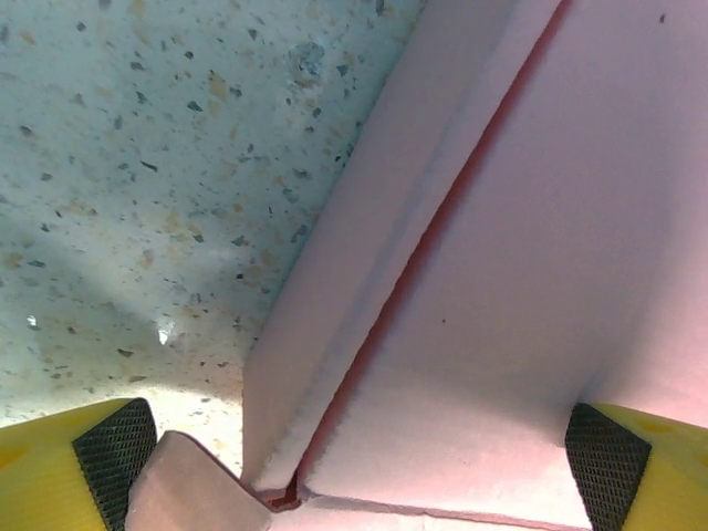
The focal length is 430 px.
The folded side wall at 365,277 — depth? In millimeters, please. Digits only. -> 72
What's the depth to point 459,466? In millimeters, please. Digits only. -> 90
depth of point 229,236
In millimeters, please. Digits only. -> 97
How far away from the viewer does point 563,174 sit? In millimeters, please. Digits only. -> 72
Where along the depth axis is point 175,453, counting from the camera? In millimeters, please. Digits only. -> 85
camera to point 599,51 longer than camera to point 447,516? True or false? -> false
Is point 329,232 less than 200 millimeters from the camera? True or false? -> true
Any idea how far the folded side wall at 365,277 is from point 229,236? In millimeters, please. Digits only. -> 40
